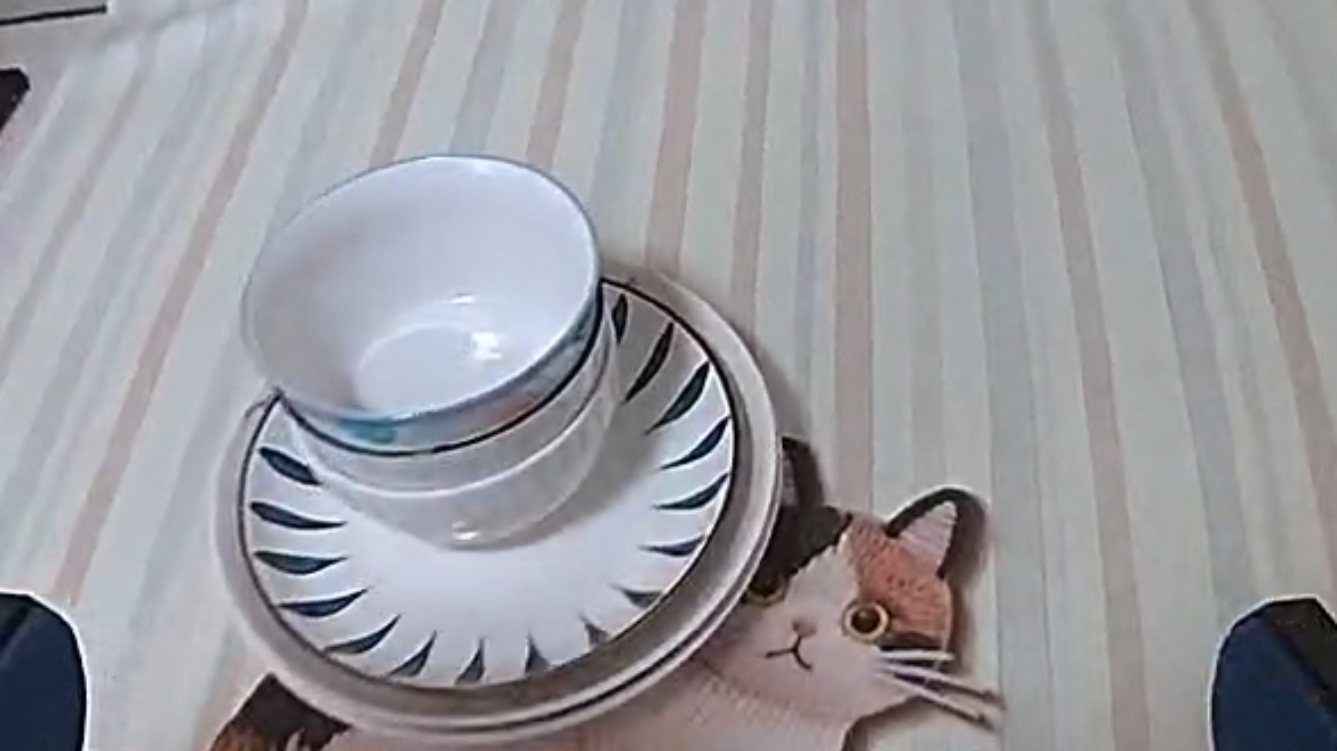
[request] If the robot shifts sideways to the camera's left, does it go toward or away from the plain white bowl at (419,301)?
[reply] toward
[request] Which side edge of the image, left or right, would the plain white bowl at (419,301) reach first if pushed sideways along the shortest route out?
[reply] left
